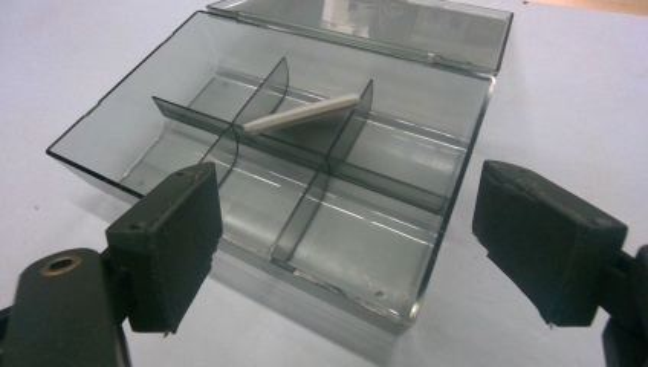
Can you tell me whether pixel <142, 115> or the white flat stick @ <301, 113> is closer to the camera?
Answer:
the white flat stick @ <301, 113>
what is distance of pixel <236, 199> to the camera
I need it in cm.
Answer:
18.6 cm
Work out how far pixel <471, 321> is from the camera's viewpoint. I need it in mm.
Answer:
144 mm
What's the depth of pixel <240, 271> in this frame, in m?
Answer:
0.165 m
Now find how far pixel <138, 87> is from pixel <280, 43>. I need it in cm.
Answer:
8.6 cm
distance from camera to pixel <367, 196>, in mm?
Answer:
178 mm
